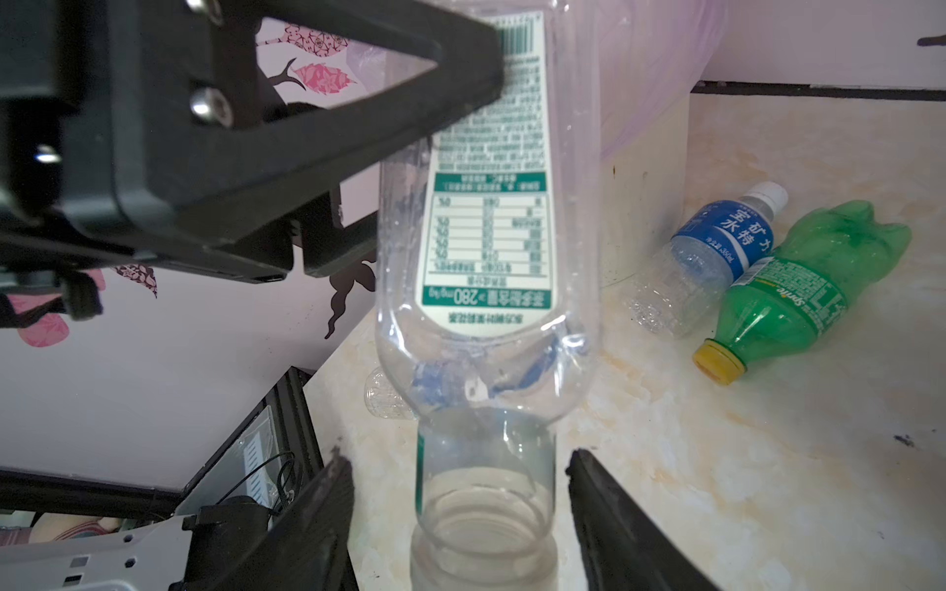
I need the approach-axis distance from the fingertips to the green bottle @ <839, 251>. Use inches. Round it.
Estimated 6 inches.
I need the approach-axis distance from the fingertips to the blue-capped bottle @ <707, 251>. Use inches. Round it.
Estimated 8 inches.
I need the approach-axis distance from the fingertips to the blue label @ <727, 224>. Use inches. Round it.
Estimated 8 inches.
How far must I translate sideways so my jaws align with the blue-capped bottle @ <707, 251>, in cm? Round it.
About 22 centimeters to the right, I think.
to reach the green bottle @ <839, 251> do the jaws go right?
Yes.
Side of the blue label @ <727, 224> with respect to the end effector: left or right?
I'd say right.
